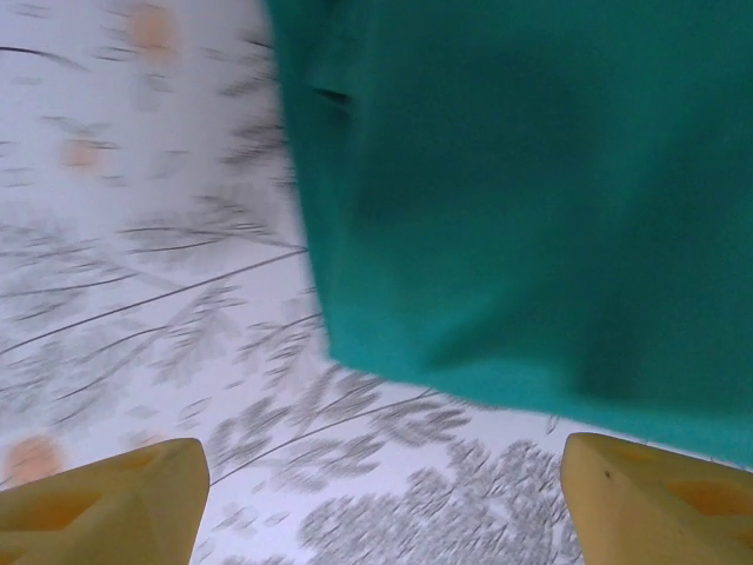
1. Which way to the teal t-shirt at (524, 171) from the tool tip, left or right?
right
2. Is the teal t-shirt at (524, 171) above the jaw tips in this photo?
yes
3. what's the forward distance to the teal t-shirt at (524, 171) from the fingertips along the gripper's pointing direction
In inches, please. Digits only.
2.1
